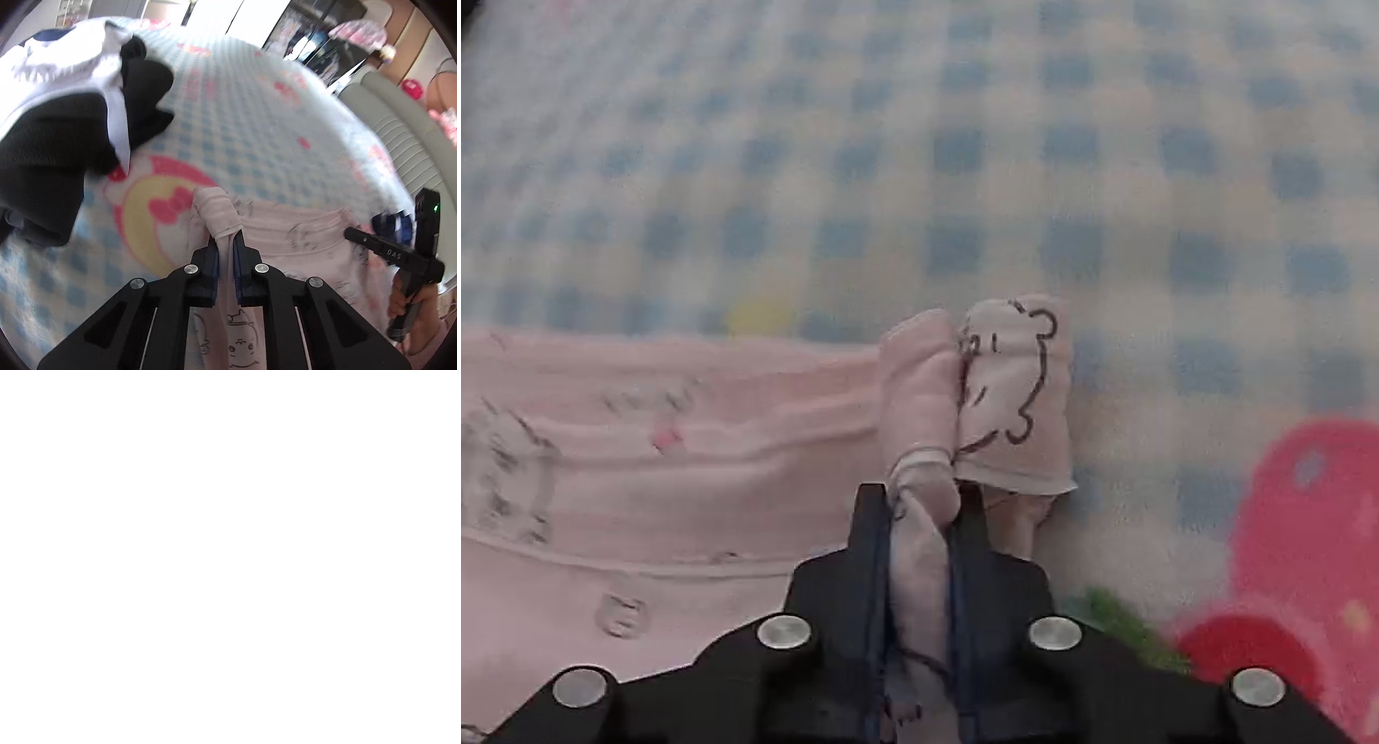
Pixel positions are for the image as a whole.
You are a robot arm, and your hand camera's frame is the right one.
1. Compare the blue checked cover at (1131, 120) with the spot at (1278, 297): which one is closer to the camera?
I'd say the spot at (1278, 297).
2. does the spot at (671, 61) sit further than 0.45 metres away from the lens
nope
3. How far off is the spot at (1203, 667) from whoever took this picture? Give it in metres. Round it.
The depth is 0.10 metres.
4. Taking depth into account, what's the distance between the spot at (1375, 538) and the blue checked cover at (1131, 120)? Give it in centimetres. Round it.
Roughly 12 centimetres in a straight line.
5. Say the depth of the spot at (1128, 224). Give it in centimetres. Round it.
Somewhere near 15 centimetres.
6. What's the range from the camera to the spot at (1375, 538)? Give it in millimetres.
105 millimetres, roughly.
